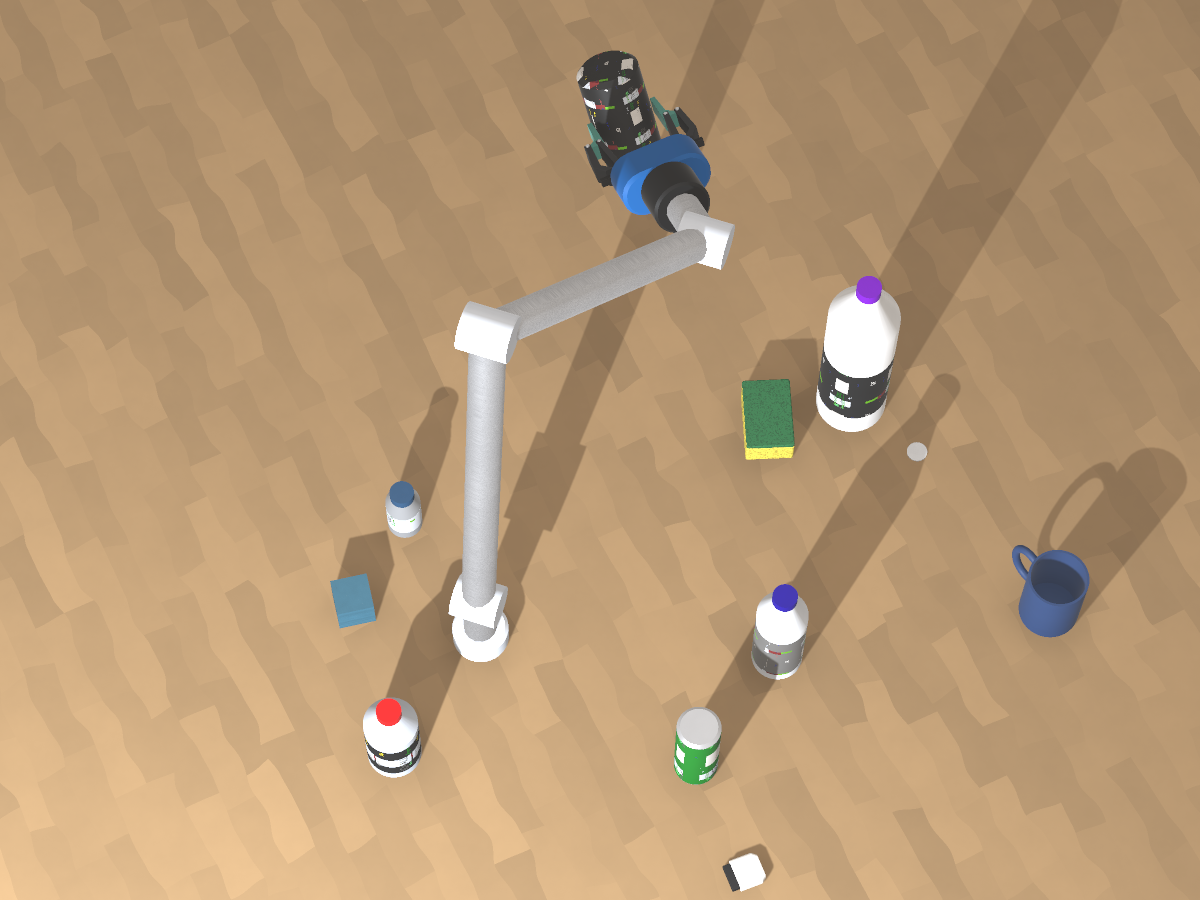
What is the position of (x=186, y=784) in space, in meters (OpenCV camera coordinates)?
(-0.497, 0.402, 4.105)

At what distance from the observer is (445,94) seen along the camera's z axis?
4.508 metres

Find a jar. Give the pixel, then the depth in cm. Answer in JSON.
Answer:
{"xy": [618, 101], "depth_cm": 400.7}

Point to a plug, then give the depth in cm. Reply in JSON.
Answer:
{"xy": [744, 872], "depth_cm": 404.8}

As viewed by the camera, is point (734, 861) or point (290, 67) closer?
point (734, 861)

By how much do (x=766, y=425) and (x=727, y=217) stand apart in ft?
1.056

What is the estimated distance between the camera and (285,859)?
13.342 feet

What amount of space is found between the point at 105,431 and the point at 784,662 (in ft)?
2.983

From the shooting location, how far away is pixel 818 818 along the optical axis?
4.091 metres

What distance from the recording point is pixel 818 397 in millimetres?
4294

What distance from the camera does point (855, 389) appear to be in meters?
4.194

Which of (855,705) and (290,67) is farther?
(290,67)

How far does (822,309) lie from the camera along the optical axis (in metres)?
4.378

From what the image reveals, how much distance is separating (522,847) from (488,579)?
1.090 feet

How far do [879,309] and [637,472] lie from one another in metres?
0.408

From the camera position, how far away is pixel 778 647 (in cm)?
406.9

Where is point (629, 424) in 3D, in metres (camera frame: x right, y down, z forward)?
(0.037, -0.032, 4.308)

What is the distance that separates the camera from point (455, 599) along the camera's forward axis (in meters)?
4.058

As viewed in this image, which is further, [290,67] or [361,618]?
[290,67]
